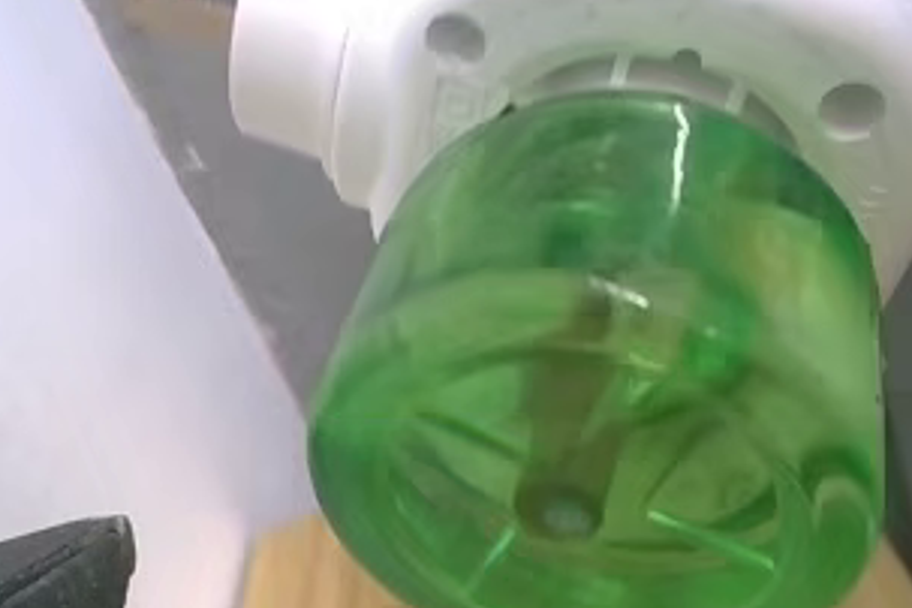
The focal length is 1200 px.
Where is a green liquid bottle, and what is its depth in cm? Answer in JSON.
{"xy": [621, 522], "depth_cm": 10.7}
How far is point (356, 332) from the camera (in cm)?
10.2
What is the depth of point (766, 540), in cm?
10.6
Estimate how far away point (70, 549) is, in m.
0.09
